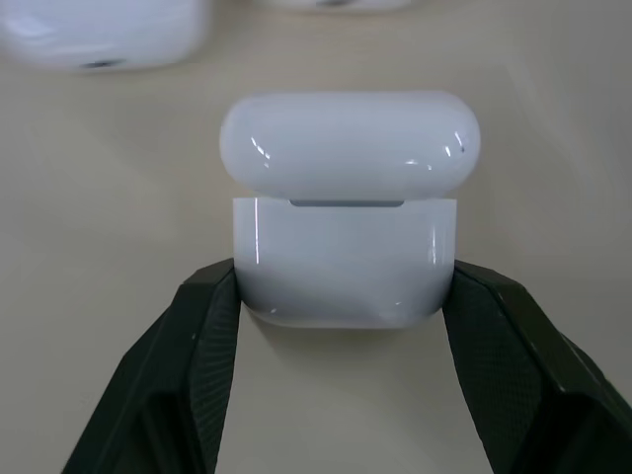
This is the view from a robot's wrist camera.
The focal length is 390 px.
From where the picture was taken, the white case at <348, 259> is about 0.08 m away.
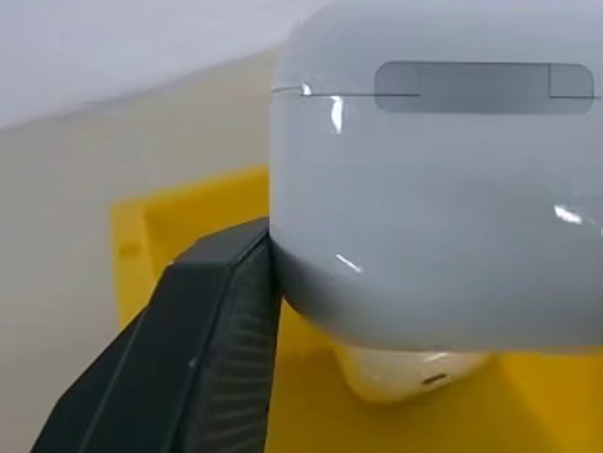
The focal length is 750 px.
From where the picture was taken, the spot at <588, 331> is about 0.08 m away.
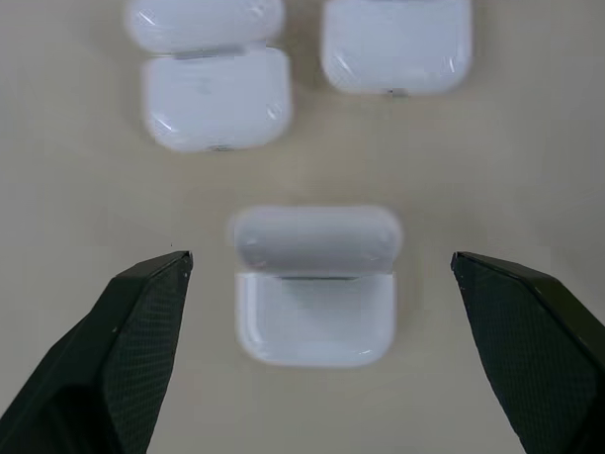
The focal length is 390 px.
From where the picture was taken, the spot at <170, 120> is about 0.13 m away.
